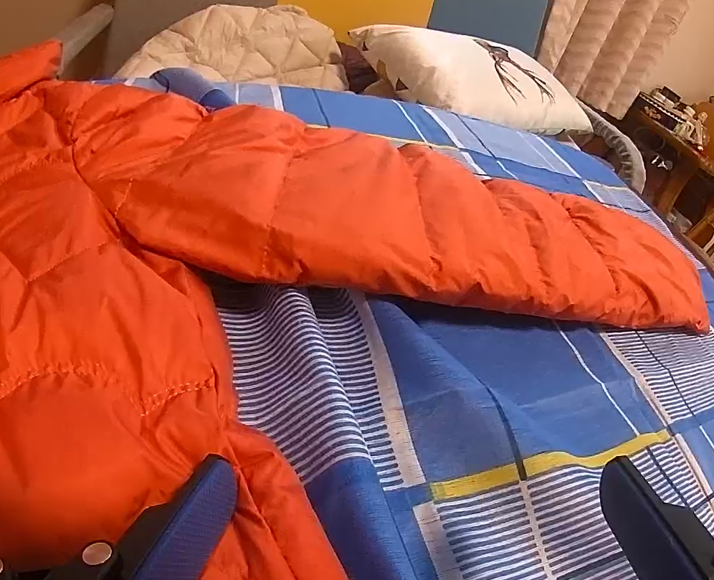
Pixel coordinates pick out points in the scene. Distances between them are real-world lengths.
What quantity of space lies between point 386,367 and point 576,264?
137 mm

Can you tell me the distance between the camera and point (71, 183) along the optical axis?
0.559 ft

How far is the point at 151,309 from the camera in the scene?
0.431 feet

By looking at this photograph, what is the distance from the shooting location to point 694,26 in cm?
116.1

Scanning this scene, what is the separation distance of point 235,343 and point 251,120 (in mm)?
135

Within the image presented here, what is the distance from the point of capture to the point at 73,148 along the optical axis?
0.193 meters

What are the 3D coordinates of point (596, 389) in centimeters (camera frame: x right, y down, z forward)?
(12.2, 5.0, 19.8)

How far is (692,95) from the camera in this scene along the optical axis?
1.421 m

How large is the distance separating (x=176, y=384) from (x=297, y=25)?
31.52 inches

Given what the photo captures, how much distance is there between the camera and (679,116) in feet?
4.148

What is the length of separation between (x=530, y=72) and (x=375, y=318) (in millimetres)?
833

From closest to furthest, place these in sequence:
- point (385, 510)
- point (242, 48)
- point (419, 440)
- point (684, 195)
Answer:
point (385, 510) < point (419, 440) < point (242, 48) < point (684, 195)

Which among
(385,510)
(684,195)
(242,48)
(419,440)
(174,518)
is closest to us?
(174,518)

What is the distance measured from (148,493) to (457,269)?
151mm

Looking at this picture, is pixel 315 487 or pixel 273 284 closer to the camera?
pixel 315 487

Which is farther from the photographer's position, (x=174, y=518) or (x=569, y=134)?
(x=569, y=134)

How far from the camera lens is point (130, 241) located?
160 mm

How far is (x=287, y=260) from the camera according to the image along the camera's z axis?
170 millimetres

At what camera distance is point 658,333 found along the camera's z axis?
256mm

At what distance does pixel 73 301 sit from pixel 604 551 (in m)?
0.207

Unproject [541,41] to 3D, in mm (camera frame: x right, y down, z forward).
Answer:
(496, -737, 1050)

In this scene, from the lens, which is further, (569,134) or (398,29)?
(569,134)

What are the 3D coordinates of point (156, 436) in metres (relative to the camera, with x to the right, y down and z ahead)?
(-0.052, 0.035, 0.100)
